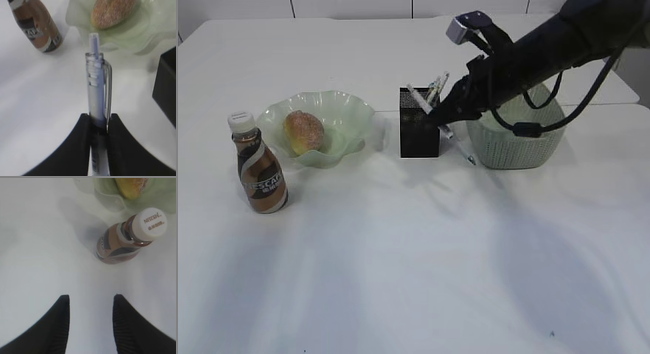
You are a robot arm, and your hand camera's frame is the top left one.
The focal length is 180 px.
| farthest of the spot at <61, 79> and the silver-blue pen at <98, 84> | The spot at <61, 79> |
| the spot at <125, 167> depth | 2.5 inches |
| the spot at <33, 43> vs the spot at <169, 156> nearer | The spot at <169, 156> |
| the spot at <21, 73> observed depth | 14.5 inches |
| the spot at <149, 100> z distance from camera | 11.1 inches |
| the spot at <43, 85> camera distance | 13.5 inches |
